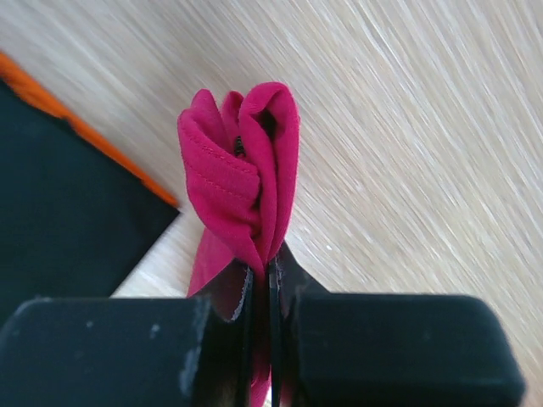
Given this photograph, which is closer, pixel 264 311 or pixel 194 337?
pixel 194 337

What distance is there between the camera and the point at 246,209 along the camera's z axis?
10.5 cm

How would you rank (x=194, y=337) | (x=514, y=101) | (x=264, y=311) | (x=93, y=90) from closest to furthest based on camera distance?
(x=194, y=337) → (x=264, y=311) → (x=93, y=90) → (x=514, y=101)

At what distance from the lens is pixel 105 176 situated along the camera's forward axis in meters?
0.26

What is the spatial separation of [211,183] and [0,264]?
0.809 feet

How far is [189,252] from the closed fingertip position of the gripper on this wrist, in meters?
0.19

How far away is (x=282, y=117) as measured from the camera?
10.6 centimetres

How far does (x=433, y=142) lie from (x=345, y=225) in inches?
5.21

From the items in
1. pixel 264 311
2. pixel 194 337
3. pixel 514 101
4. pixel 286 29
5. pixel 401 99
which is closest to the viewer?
pixel 194 337

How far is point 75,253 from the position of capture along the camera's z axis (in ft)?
0.88

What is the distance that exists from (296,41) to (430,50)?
0.471 feet

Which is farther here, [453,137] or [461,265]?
[461,265]

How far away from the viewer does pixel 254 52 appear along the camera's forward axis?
0.30m

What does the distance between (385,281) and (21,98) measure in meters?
0.39

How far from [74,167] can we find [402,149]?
0.31 m

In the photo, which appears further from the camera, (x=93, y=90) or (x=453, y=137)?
(x=453, y=137)

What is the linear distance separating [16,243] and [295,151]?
0.837 feet

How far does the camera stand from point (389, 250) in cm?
37.9

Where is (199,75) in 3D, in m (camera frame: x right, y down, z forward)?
(-0.063, -0.114, 0.290)

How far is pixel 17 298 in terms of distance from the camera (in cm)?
26.2

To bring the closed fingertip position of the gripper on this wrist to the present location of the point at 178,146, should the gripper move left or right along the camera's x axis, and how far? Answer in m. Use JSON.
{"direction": "left", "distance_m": 0.081}

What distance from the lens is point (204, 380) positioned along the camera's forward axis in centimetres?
4.0

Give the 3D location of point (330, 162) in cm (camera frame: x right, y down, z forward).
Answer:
(5.9, -4.4, 33.8)

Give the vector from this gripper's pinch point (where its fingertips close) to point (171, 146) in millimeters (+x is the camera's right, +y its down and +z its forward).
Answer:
(-87, -71, 149)

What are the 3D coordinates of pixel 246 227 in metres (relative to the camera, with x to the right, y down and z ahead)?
(-0.008, 0.007, 0.106)

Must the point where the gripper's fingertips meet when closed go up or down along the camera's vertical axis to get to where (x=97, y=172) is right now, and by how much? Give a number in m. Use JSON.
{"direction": "up", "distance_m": 0.044}

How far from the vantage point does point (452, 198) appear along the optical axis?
1.261ft
